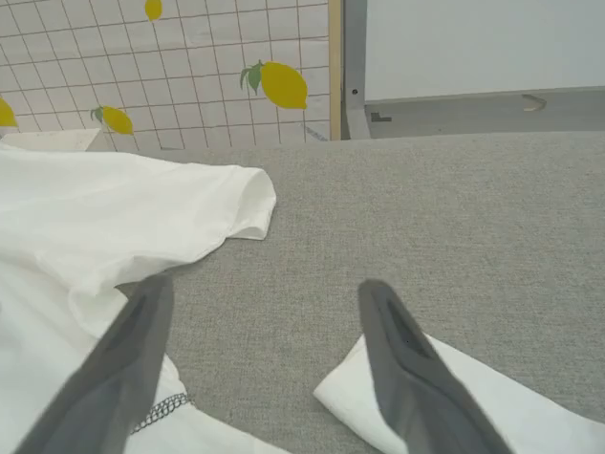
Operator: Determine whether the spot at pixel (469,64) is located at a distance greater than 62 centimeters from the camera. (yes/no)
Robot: Yes
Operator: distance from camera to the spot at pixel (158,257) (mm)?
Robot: Roughly 255 millimeters
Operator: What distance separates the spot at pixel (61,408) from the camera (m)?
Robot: Roughly 0.063 meters
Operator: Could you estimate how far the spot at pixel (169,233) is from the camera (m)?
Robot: Roughly 0.281 meters
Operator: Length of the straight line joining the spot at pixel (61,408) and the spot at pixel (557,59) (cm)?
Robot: Roughly 115.7 centimeters
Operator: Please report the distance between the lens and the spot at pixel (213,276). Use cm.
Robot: Roughly 26.0 centimeters
